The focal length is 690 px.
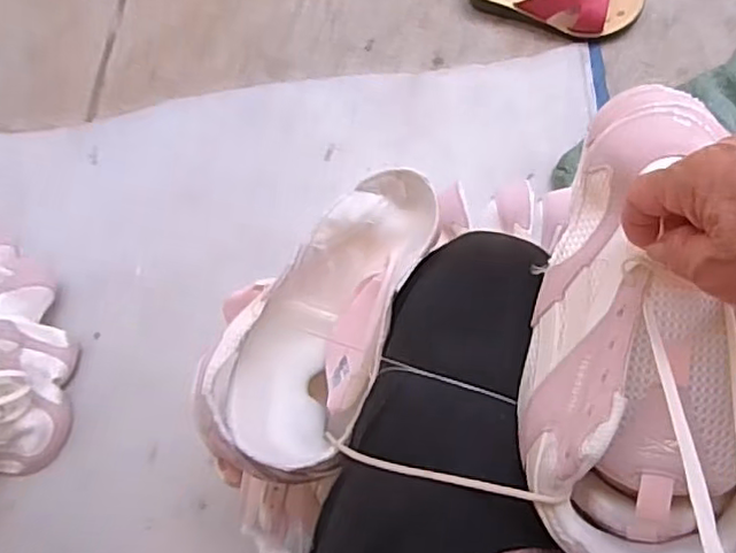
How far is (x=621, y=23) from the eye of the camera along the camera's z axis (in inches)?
33.47

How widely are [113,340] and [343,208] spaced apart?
505mm

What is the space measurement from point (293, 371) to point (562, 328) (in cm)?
28.9

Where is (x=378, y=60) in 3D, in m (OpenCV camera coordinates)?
(0.023, -0.289, 0.938)

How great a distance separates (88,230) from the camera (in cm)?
93.1

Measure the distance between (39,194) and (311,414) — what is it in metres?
0.57

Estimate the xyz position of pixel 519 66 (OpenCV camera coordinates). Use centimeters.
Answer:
(20.4, -27.7, 88.4)

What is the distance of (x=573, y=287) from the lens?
354 mm

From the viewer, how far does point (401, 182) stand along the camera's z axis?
1.570 ft

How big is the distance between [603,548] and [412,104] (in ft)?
2.23

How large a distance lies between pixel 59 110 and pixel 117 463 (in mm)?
477

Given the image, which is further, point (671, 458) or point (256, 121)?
point (256, 121)

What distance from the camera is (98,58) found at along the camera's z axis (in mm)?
1030

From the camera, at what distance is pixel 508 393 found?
0.38 metres

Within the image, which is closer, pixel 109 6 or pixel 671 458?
pixel 671 458

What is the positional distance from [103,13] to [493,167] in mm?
595

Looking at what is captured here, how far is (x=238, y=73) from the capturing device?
0.96 meters

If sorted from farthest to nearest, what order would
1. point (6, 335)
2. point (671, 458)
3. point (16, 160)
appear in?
point (16, 160)
point (6, 335)
point (671, 458)

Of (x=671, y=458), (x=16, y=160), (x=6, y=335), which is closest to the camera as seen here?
(x=671, y=458)

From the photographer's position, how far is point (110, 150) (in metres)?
0.98

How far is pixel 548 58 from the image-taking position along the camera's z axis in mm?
874

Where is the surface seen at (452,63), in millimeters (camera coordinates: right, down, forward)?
(119, -282, 908)

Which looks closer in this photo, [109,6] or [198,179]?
[198,179]
